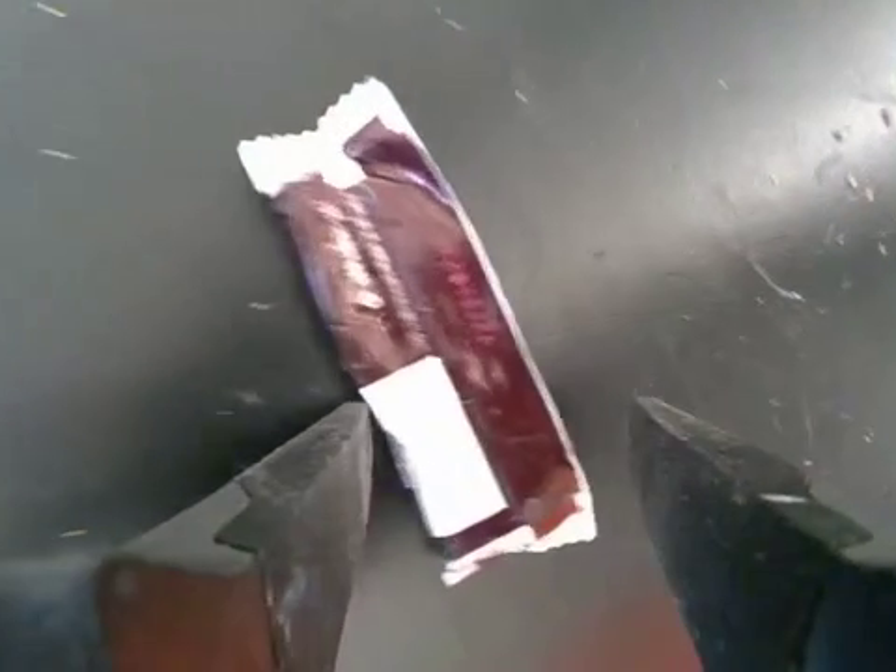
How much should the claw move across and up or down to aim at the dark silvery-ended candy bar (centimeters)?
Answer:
1.1 cm to the left and 1.2 cm up.
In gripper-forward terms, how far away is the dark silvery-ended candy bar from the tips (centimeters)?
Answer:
About 0.6 cm.
